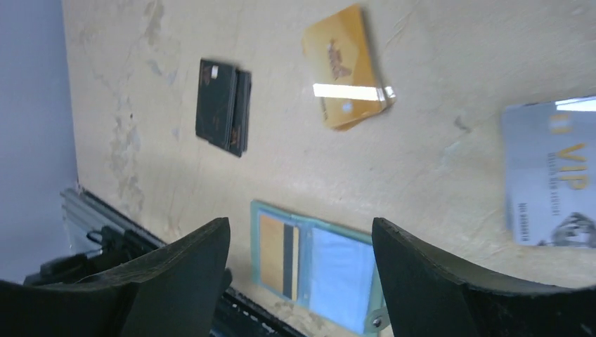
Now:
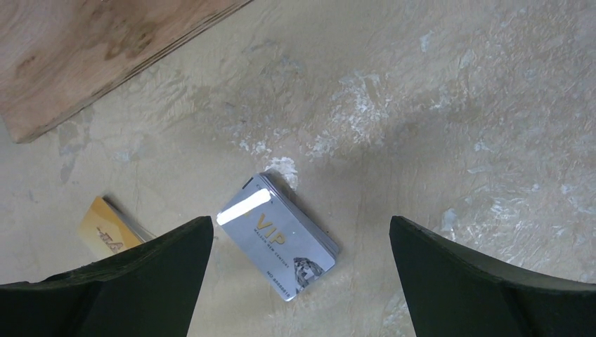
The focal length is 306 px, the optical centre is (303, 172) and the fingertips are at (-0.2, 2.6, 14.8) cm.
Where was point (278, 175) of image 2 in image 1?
out of view
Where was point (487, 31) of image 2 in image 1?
out of view
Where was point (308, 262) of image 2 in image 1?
out of view
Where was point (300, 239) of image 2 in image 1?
out of view
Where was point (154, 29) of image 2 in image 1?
out of view
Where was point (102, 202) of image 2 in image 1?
[356, 13]
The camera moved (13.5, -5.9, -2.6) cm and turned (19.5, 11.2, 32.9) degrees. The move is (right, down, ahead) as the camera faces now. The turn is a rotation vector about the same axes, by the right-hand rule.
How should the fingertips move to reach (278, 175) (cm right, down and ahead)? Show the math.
Match in image 1: out of view, so can't triangulate
Depth by eye ≈ 23.7 cm
Right of the camera = (x - centre x) · depth / focal length = (278 - 303) · 23.7 / 306 = -1.9 cm
Down from the camera = (y - centre y) · depth / focal length = (175 - 172) · 23.7 / 306 = 0.2 cm
Offset = (right, down, depth) - fingertips = (-1.9, 0.2, 23.7) - (-0.2, 2.6, 14.8) = (-1.7, -2.4, 8.9) cm
Would the fingertips close on that exact spot? no
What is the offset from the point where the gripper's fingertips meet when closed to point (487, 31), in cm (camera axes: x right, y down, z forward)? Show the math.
Match in image 1: out of view, so can't triangulate
Depth by eye ≈ 18.3 cm
Right of the camera = (x - centre x) · depth / focal length = (487 - 303) · 18.3 / 306 = 11.0 cm
Down from the camera = (y - centre y) · depth / focal length = (31 - 172) · 18.3 / 306 = -8.4 cm
Offset = (right, down, depth) - fingertips = (11.0, -8.4, 18.3) - (-0.2, 2.6, 14.8) = (11.2, -11.0, 3.5) cm
Would the fingertips close on that exact spot? no
